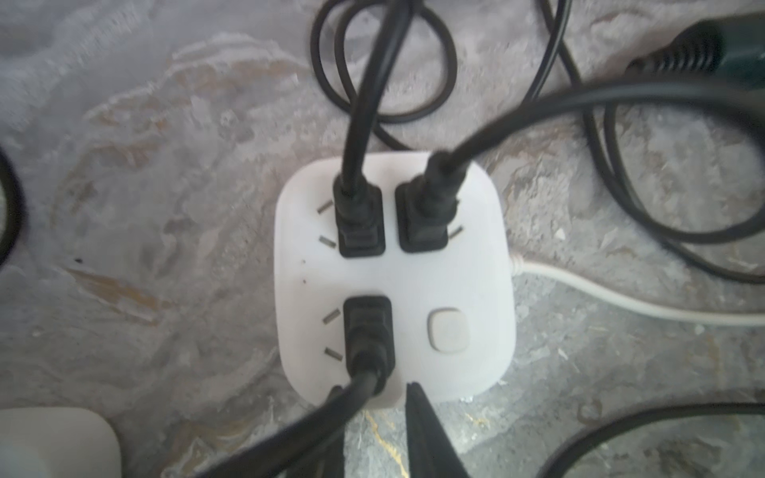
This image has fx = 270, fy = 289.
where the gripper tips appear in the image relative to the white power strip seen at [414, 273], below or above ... below
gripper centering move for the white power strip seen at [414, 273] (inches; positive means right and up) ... 0.6, 1.1
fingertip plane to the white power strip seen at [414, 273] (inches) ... 1.2
